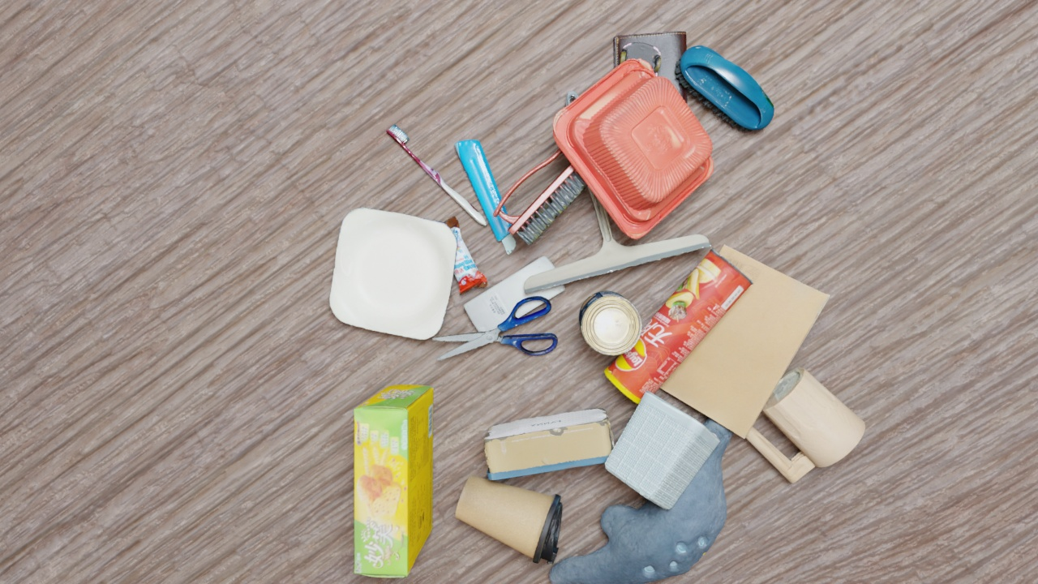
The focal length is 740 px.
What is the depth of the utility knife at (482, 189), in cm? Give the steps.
Edges: (465, 140), (510, 253)
Actual size parallel to the image plane ≈ 16.5 cm
Size in the image = √((510 − 465)² + (253 − 140)²) = 122 px
Distance from the camera = focal length × actual size ÷ size in the image = 740 × 16.5 ÷ 122 = 100.1 cm
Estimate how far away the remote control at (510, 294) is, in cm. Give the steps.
Edges: (468, 317), (554, 265)
Actual size parallel to the image plane ≈ 13.6 cm
Size in the image = √((554 − 468)² + (317 − 265)²) = 100 px
Distance from the camera = focal length × actual size ÷ size in the image = 740 × 13.6 ÷ 100 = 100.6 cm
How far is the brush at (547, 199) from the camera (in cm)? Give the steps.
Edges: (507, 236), (574, 169)
Actual size parallel to the image plane ≈ 12.0 cm
Size in the image = √((574 − 507)² + (236 − 169)²) = 95 px
Distance from the camera = focal length × actual size ÷ size in the image = 740 × 12.0 ÷ 95 = 93.5 cm
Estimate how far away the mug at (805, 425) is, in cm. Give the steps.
Edges: (777, 383), (852, 450)
Actual size parallel to the image plane ≈ 13.1 cm
Size in the image = √((852 − 777)² + (450 − 383)²) = 101 px
Distance from the camera = focal length × actual size ÷ size in the image = 740 × 13.1 ÷ 101 = 96.0 cm
